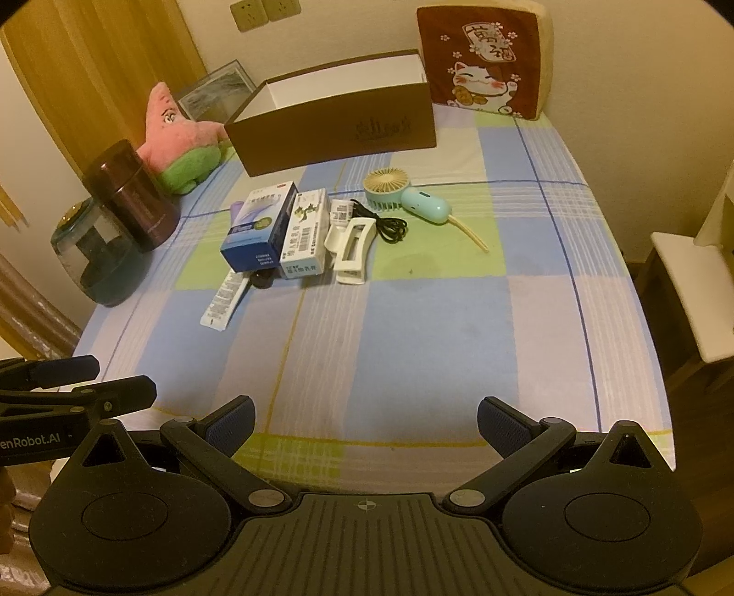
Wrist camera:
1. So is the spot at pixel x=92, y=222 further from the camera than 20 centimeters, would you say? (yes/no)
Yes
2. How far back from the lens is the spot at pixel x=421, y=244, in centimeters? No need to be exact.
40 centimeters
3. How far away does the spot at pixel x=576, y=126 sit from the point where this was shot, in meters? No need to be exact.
0.70 meters
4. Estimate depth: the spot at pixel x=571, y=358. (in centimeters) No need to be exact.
28 centimeters
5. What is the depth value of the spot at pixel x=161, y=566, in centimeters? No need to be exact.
3 centimeters
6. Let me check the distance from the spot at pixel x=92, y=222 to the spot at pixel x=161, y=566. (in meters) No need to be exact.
0.54 meters
